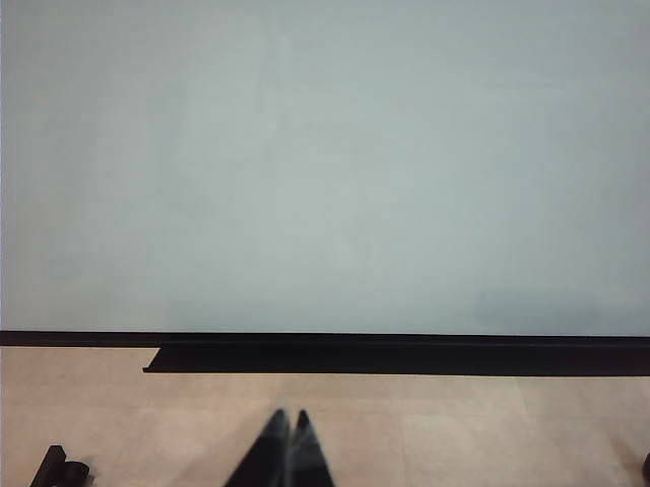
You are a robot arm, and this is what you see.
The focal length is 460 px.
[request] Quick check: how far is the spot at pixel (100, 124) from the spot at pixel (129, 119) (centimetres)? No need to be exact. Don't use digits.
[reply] three centimetres
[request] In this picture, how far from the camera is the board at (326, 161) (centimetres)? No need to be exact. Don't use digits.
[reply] forty-five centimetres
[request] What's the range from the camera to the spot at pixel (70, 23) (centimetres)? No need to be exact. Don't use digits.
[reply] thirty-nine centimetres
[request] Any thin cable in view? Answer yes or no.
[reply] no
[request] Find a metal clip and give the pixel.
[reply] metal clip not found
